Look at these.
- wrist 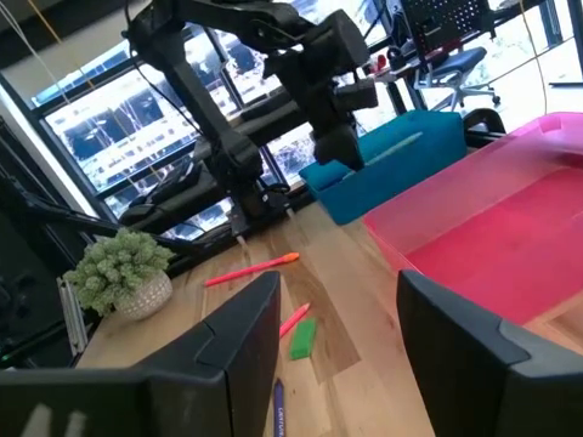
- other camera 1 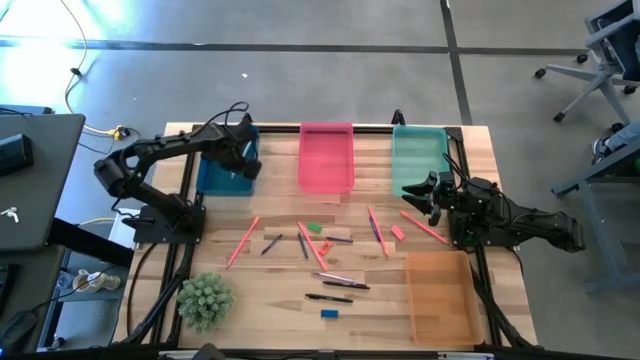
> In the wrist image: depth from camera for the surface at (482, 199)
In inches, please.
approx. 18.1 in
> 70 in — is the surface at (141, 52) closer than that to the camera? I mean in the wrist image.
yes
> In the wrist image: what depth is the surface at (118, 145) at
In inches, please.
approx. 132.6 in
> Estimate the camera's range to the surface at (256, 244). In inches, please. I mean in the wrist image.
approx. 28.9 in
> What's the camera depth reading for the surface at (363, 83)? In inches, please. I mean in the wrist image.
approx. 22.8 in
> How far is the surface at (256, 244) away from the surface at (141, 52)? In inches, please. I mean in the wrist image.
approx. 15.2 in
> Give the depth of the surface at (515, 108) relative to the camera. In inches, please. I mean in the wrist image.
approx. 135.9 in
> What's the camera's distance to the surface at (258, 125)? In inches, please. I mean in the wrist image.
approx. 44.7 in
